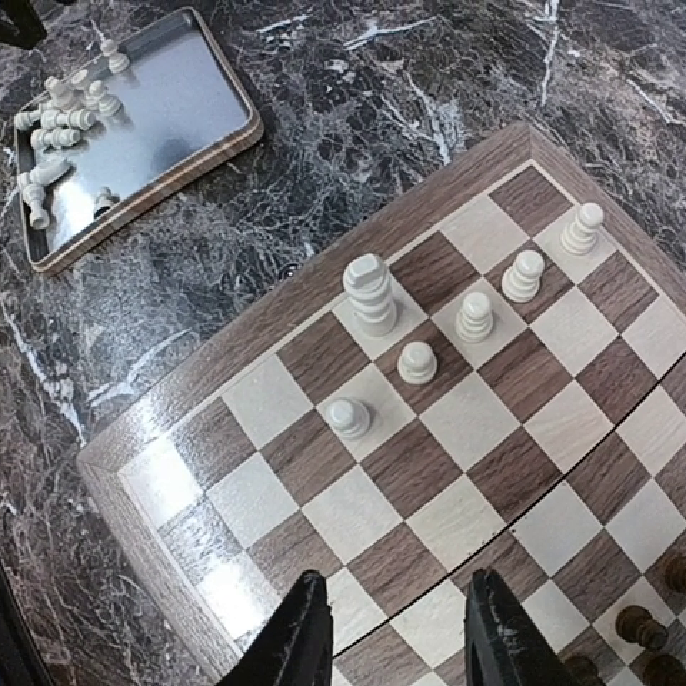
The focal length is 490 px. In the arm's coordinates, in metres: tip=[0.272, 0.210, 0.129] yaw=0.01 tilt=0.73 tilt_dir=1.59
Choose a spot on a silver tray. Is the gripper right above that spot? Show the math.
Silver tray: at (189, 117)
Going straight down, the gripper lands at: (403, 541)
Error right in the picture ≈ -0.136 m
Error up in the picture ≈ 0.241 m
Picture right, in the arm's axes = (cos(yaw), sin(yaw)) = (cos(0.01), sin(0.01)) = (1.000, 0.010)
Picture up, in the arm's axes = (-sin(yaw), cos(yaw)) = (-0.010, 1.000)
Move = error right * picture right + error up * picture up = -0.136 * (1.000, 0.010) + 0.241 * (-0.010, 1.000) = (-0.138, 0.240) m
Target = tip + move = (0.272, 0.210) + (-0.138, 0.240) = (0.134, 0.450) m
Distance to move = sqrt((-0.138)^2 + 0.240^2) = 0.277 m
Lined up (within 0.02 m)? 0.277 >= 0.02, so no
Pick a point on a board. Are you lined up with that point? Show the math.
Board: at (570, 450)
Going straight down, the gripper lands at: (403, 541)
Error right in the picture ≈ 0.069 m
Error up in the picture ≈ 0.034 m
Picture right, in the arm's axes = (cos(yaw), sin(yaw)) = (cos(0.01), sin(0.01)) = (1.000, 0.010)
Picture up, in the arm's axes = (-sin(yaw), cos(yaw)) = (-0.010, 1.000)
Move = error right * picture right + error up * picture up = 0.069 * (1.000, 0.010) + 0.034 * (-0.010, 1.000) = (0.069, 0.035) m
Target = tip + move = (0.272, 0.210) + (0.069, 0.035) = (0.341, 0.245) m
Distance to move = sqrt(0.069^2 + 0.035^2) = 0.077 m
Lined up (within 0.02 m)? 0.077 >= 0.02, so no
